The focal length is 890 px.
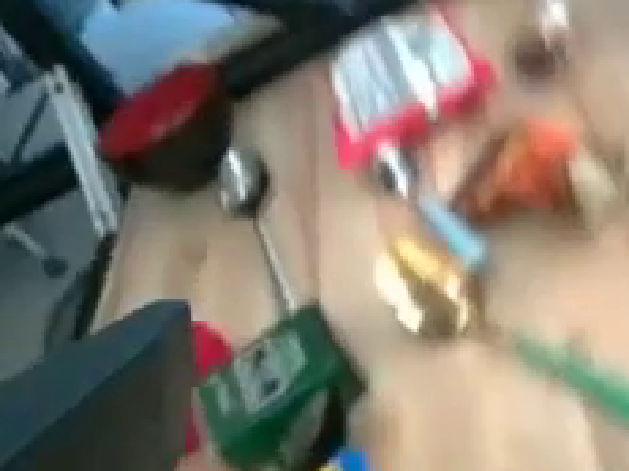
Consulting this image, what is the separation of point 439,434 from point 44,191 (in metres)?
0.573

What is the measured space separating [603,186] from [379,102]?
20.4cm

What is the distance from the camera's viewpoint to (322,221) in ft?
1.934

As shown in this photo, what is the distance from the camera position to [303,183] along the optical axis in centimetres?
63.7

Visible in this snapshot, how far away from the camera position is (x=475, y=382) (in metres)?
0.421

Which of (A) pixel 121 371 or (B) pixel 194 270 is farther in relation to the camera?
(B) pixel 194 270

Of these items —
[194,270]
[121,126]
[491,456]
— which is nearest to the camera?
[491,456]

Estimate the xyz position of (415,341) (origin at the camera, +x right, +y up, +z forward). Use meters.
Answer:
(0.053, -0.055, 0.463)

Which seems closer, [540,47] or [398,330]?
[398,330]

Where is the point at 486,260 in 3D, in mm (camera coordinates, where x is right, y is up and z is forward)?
(94, -13, 476)

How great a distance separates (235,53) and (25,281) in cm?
219.1

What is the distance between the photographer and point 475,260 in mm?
459

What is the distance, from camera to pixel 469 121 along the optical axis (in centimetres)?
57.9

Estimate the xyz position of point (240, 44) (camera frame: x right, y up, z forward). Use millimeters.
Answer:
(-67, 179, 839)

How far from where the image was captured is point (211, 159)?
0.695 meters

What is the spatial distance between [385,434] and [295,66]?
0.435 metres

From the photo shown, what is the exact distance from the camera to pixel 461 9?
70.0 cm

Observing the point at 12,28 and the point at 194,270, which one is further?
the point at 12,28

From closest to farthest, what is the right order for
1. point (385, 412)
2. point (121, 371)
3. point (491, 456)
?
1. point (121, 371)
2. point (491, 456)
3. point (385, 412)

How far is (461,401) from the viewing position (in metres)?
0.417

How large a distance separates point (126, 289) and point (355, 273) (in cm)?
21.2

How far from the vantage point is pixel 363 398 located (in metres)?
0.455

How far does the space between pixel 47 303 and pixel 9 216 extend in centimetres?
183.9
